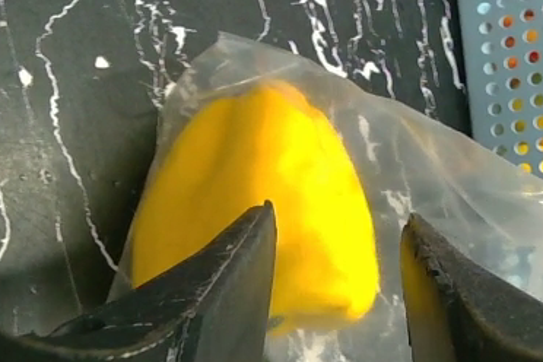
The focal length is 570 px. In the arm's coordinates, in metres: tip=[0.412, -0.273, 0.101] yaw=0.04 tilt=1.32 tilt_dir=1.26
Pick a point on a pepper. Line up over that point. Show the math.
Pepper: pixel (256, 148)
Where the gripper would land: (144, 246)
Offset right in the picture ≈ -0.003 m
Offset up in the picture ≈ 0.025 m
Picture right, in the arm's axes = (cos(yaw), sin(yaw)) = (cos(0.04), sin(0.04)) = (0.999, 0.040)
Picture up, in the arm's axes = (-sin(yaw), cos(yaw)) = (-0.040, 0.999)
Move = offset right × picture right + offset up × picture up = -0.003 × (0.999, 0.040) + 0.025 × (-0.040, 0.999) = (-0.004, 0.025) m
Target = tip + move = (0.412, -0.273) + (-0.004, 0.025) = (0.408, -0.248) m
Length of the move = √((-0.004)² + 0.025²) = 0.025 m
Lined up already (within 0.02 m)? 0.025 ≥ 0.02, so no
